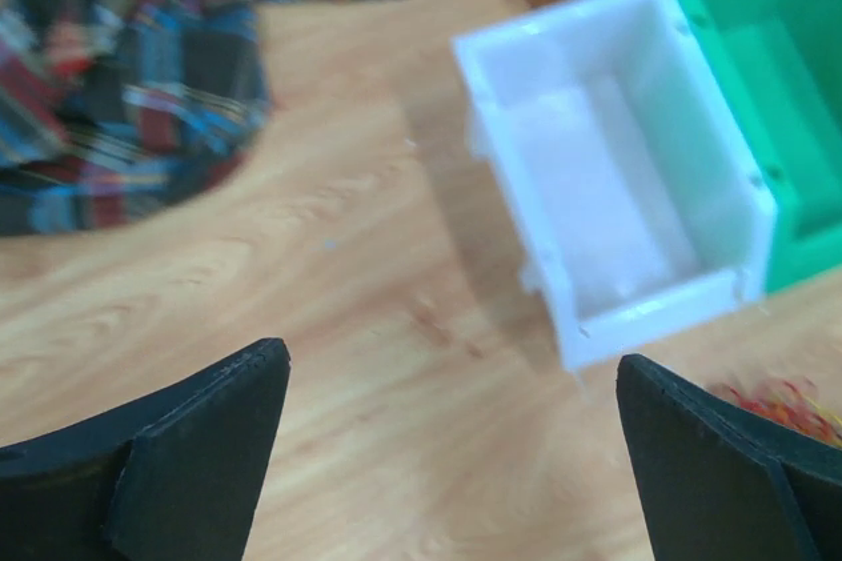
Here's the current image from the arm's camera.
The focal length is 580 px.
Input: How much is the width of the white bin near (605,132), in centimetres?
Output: 12.2 cm
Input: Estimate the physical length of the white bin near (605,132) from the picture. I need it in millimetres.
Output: 185 mm
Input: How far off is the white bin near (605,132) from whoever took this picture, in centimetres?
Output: 36.9 cm
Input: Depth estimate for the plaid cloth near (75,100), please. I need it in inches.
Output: 13.8 in
